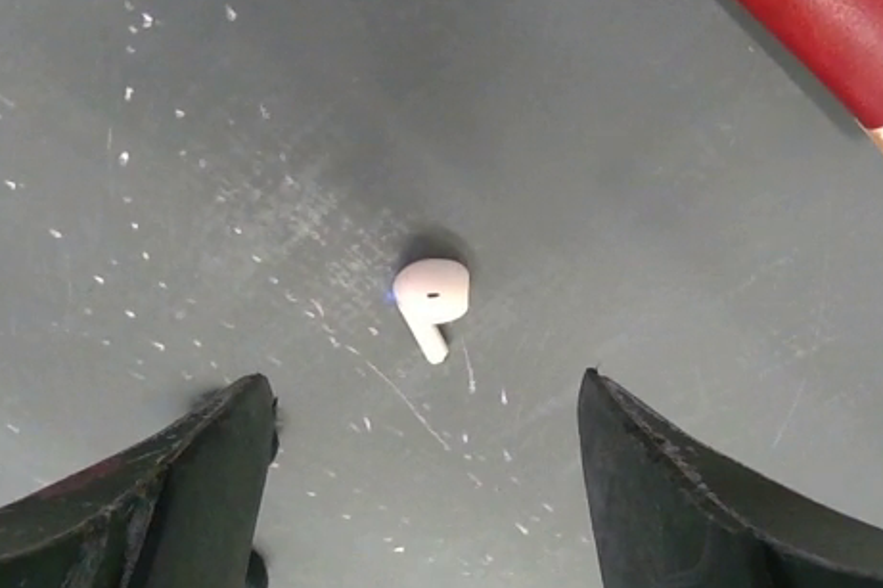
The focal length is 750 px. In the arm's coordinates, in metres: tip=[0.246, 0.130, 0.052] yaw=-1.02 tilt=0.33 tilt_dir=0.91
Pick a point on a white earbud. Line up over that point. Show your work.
White earbud: pixel (433, 286)
Spot straight below the gripper: (441, 310)
Gap right in the image ≈ -0.001 m
Gap up in the image ≈ 0.006 m
Image right, in the arm's axes = (cos(yaw), sin(yaw)) = (cos(-1.02), sin(-1.02)) = (0.523, -0.852)
Image up, in the arm's axes = (-sin(yaw), cos(yaw)) = (0.852, 0.523)
Move = gap right × image right + gap up × image up = -0.001 × (0.523, -0.852) + 0.006 × (0.852, 0.523) = (0.005, 0.004) m
New position = tip + move = (0.246, 0.130) + (0.005, 0.004) = (0.251, 0.134) m
Distance to move = √(0.005² + 0.004²) = 0.006 m
Lined up to begin with (within 0.02 m)? 0.006 < 0.02, so yes
